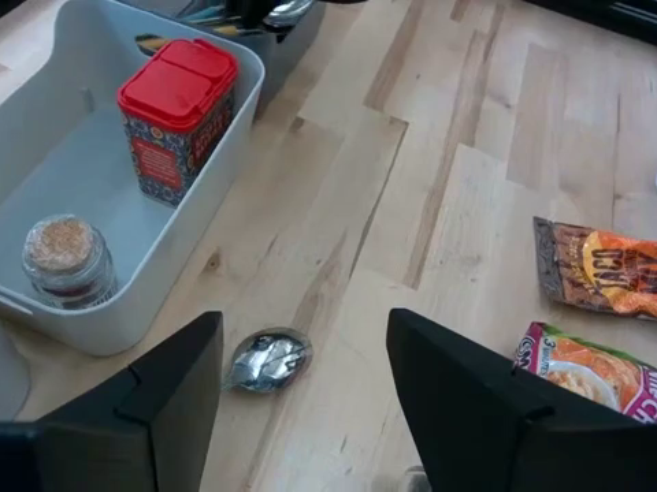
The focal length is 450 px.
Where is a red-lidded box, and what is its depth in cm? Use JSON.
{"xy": [175, 97], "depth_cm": 23.6}
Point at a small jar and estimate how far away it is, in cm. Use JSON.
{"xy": [66, 254], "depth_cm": 20.3}
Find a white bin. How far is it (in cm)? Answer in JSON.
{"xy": [39, 164], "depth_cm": 30.2}
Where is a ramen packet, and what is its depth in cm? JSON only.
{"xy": [613, 274], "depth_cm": 30.7}
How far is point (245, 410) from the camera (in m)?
0.24
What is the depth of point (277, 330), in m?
0.26
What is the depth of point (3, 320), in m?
0.25
